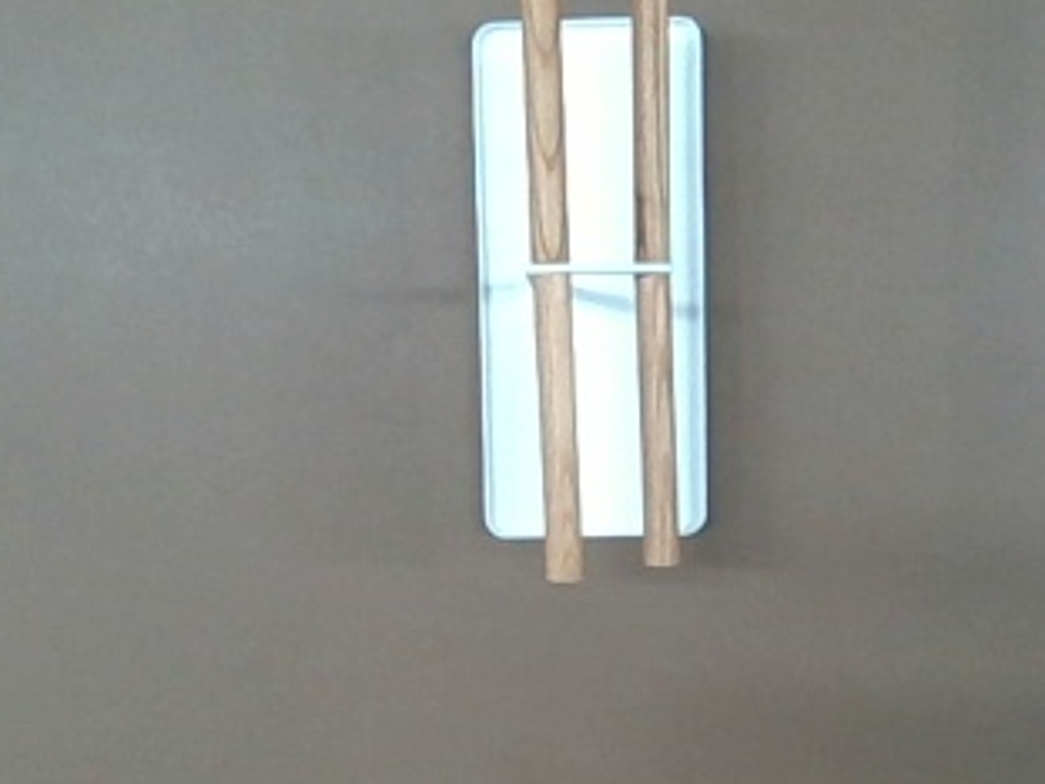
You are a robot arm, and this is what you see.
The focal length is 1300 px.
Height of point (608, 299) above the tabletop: 2.3 in
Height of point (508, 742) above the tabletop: 0.0 in
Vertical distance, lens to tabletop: 24.6 in
